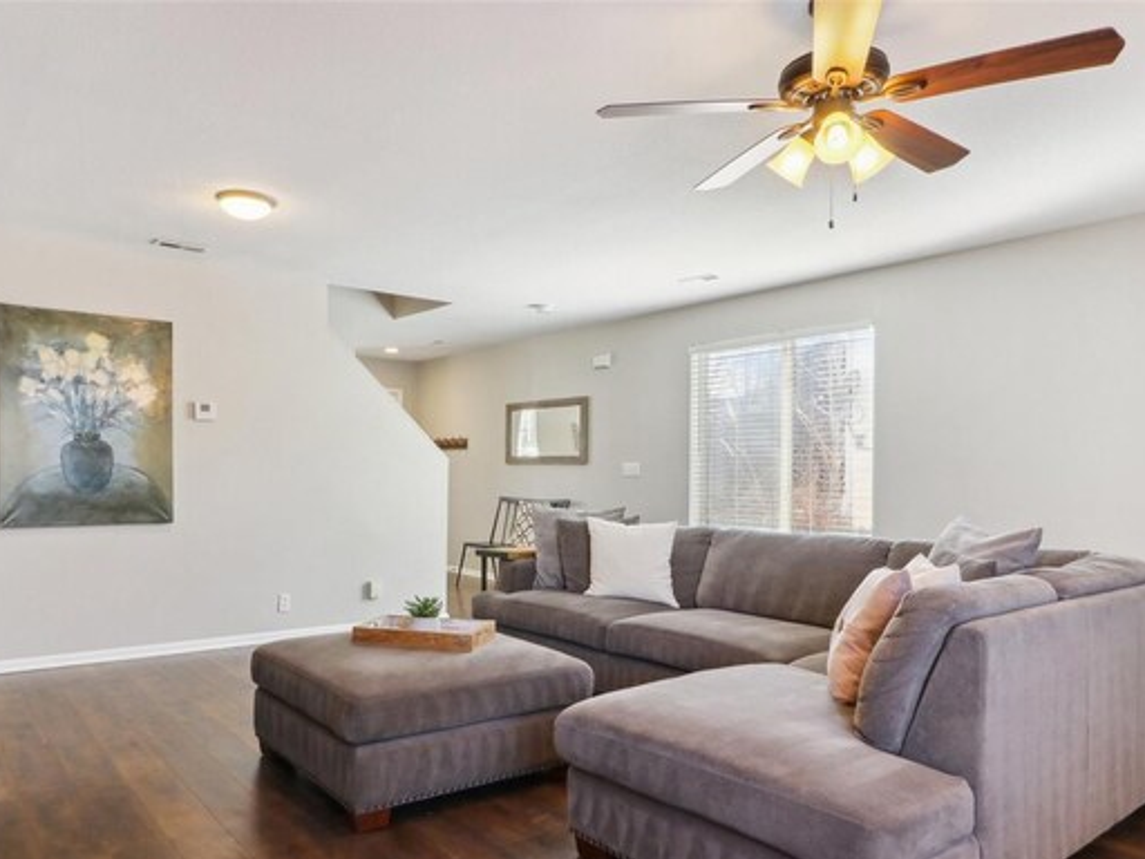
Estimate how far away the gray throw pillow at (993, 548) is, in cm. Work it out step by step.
Opposite edges: (931, 546), (1036, 558)
Actual size ≈ 34.3 cm
Size in pixels = sqrt((1036 - 931)^2 + (558 - 546)^2) = 106 px
Focal length ≈ 810 px
Depth = focal length * actual size / size in pixels = 810 * 34.3 / 106 = 262.1 cm
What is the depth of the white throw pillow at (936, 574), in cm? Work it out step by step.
Opposite edges: (908, 575), (958, 566)
Actual size ≈ 14.9 cm
Size in pixels = sqrt((958 - 908)^2 + (575 - 566)^2) = 51 px
Depth = focal length * actual size / size in pixels = 810 * 14.9 / 51 = 236.6 cm
